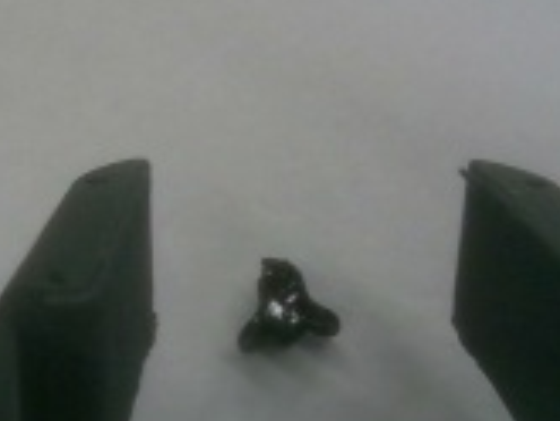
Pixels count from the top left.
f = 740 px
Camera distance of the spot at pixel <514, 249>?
Depth: 8.5 centimetres.
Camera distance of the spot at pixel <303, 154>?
Depth: 14.9 centimetres.
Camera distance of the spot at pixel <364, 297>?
Depth: 13.4 centimetres.
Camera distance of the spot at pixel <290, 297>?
Depth: 12.5 centimetres.
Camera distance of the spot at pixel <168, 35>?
Depth: 16.4 centimetres.
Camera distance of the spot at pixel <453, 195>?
Depth: 14.5 centimetres.
